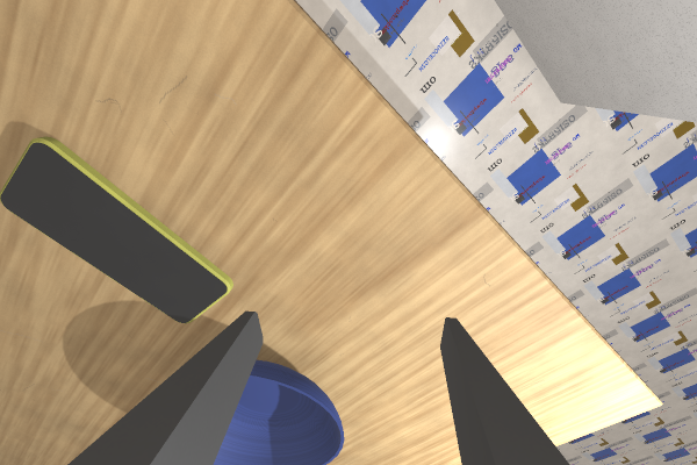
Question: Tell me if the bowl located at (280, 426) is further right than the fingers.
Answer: No

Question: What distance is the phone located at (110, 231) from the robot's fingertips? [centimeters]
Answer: Around 19.6 cm

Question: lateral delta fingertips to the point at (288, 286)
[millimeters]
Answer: Left: 61 mm

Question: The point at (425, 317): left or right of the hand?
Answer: Right

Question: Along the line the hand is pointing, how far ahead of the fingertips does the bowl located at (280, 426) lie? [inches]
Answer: Around 4.0 in

